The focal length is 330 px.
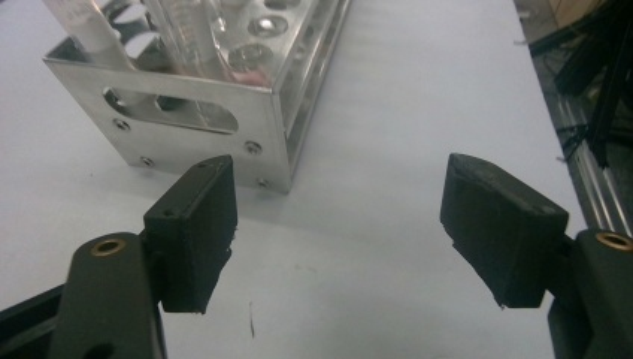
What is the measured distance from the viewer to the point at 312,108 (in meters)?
0.217

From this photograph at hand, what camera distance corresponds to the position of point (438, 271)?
0.156 meters

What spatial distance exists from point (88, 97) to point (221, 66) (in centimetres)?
7.1

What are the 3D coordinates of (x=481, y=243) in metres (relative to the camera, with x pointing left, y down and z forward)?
(-0.042, 0.016, 0.082)

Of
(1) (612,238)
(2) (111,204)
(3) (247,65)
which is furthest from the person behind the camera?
(2) (111,204)

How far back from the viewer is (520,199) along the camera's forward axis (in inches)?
2.84

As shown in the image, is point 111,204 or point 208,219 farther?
point 111,204

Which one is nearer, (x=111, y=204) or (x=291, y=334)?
(x=291, y=334)

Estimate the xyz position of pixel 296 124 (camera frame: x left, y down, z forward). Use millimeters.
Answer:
(11, -31, 188)

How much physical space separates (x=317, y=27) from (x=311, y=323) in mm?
162

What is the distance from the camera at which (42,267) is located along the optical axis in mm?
159

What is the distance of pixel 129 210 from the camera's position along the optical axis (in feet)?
0.581

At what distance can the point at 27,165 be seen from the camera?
19.6 cm

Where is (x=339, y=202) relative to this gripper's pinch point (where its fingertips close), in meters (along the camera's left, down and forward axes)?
(-0.004, 0.006, 0.066)

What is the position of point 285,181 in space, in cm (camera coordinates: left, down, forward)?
(1.6, 0.1, 17.3)

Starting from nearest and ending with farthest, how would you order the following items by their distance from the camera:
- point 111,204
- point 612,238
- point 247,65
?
point 612,238, point 247,65, point 111,204

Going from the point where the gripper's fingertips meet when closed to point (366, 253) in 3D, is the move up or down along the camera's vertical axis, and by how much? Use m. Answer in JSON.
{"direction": "down", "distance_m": 0.030}

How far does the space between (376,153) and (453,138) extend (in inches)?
2.03

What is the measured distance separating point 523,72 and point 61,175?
32.2cm

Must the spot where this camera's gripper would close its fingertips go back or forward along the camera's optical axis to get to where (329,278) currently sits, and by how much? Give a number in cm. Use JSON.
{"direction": "forward", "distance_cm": 4.2}

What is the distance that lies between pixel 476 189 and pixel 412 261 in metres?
0.085

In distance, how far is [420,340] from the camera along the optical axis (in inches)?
5.46

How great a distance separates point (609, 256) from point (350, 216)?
0.390 feet

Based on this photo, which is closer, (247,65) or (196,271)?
(196,271)

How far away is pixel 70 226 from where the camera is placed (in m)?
0.172

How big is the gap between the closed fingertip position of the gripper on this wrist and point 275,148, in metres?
0.052

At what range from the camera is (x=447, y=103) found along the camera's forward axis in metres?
0.225
